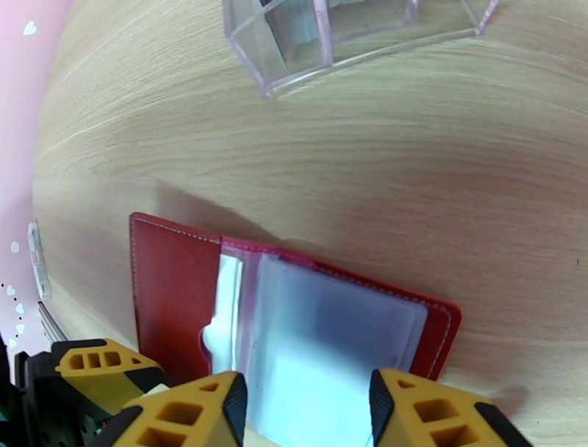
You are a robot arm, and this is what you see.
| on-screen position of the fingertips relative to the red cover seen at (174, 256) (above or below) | Below |
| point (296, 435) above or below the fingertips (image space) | Below |
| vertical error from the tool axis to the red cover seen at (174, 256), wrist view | 1.1 cm up |
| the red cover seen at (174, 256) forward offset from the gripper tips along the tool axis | 5.9 cm |
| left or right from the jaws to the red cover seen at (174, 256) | Left |
